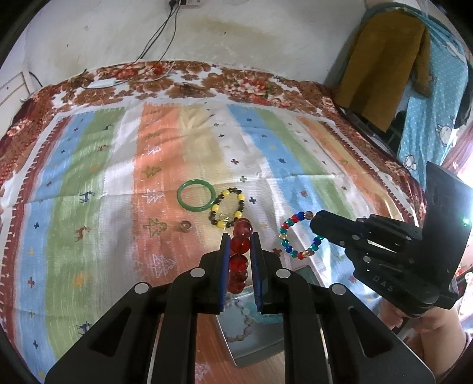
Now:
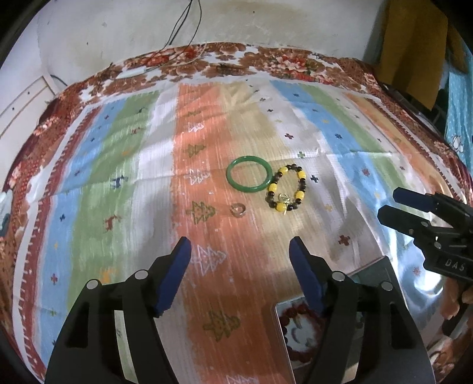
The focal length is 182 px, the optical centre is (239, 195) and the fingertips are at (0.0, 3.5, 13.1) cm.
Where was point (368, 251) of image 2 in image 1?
[300, 262]
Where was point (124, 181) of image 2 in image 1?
[91, 196]
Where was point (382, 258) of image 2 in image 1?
[304, 267]
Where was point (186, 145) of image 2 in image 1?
[144, 166]
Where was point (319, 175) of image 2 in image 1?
[257, 197]
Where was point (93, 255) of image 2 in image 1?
[66, 261]
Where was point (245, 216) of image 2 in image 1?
[191, 231]
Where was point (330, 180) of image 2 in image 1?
[267, 201]
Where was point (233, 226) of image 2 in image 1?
[181, 239]
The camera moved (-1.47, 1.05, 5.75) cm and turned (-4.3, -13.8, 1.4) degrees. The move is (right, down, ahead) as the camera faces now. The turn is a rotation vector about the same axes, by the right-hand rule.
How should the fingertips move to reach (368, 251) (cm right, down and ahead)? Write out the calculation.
In image 1: (300, 262)
Lens distortion: too large to triangulate
Depth by eye ≈ 21.4 cm
Right of the camera ≈ 19.5 cm
Down from the camera ≈ 8.6 cm
Offset = (right, down, depth) - fingertips = (19.5, 8.6, 21.4) - (0.0, 3.5, 13.1) = (19.5, 5.1, 8.3) cm
Between the fingers? no
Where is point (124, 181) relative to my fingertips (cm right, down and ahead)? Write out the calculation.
In image 1: (91, 196)
Lens distortion: too large to triangulate
Depth by eye ≈ 26.8 cm
Right of the camera ≈ -20.0 cm
Down from the camera ≈ -2.3 cm
Offset = (right, down, depth) - fingertips = (-20.0, -2.3, 26.8) - (0.0, 3.5, 13.1) = (-20.0, -5.8, 13.7) cm
Between the fingers? no
